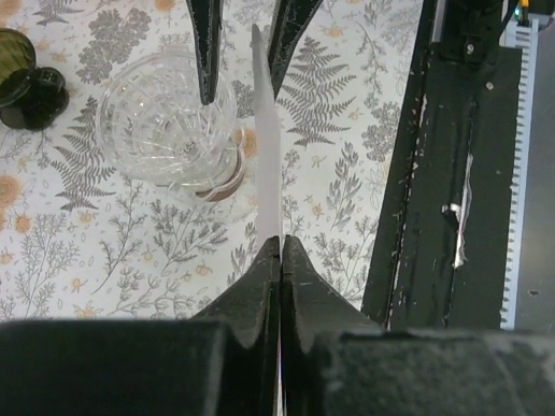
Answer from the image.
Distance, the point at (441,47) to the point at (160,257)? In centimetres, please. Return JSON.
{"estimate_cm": 43.2}

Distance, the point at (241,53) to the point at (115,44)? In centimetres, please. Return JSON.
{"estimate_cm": 17.9}

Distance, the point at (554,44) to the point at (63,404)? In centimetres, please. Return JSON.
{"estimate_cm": 63.9}

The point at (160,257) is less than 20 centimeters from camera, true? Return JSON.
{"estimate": false}

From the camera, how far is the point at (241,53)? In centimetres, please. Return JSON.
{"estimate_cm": 55.3}

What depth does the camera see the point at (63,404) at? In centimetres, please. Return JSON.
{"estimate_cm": 3.1}

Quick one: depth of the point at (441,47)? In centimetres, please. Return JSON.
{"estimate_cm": 52.0}

